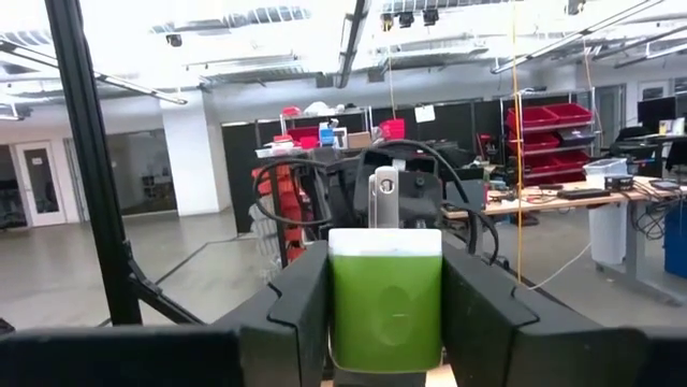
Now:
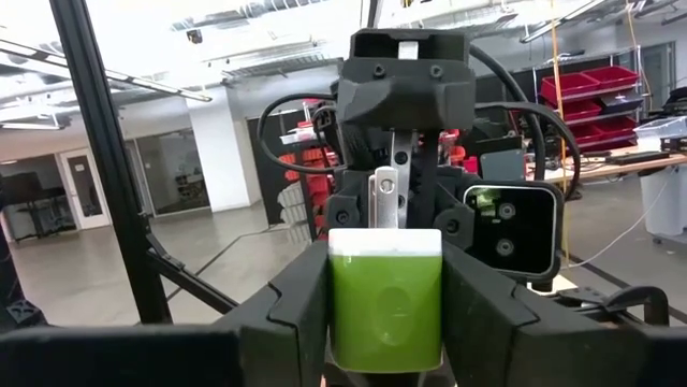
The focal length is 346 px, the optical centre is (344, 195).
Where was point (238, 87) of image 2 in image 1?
[215, 92]
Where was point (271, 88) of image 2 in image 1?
[248, 95]
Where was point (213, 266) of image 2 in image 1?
[177, 273]
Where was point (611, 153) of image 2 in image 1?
[563, 187]
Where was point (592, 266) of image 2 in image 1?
[542, 290]
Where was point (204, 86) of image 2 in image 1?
[180, 88]
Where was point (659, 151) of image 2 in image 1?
[603, 188]
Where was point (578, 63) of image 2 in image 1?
[540, 98]
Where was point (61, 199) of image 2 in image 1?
[13, 193]
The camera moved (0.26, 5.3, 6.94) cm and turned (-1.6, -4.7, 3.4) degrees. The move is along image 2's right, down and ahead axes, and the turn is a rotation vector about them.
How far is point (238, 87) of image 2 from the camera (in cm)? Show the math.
In image 1: (215, 92)
Lens distortion: small
Without the rotation = (215, 92) rotated by (1.6, 4.7, -3.4) degrees = (240, 91)
Disparity in y = 91 - 87 = 4 px, too small to triangulate
Depth ≈ 550.3 cm
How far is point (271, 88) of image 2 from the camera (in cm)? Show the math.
In image 1: (248, 95)
Lens distortion: small
Without the rotation = (248, 95) rotated by (1.6, 4.7, -3.4) degrees = (271, 92)
Disparity in y = 92 - 88 = 4 px, too small to triangulate
Depth ≈ 552.0 cm
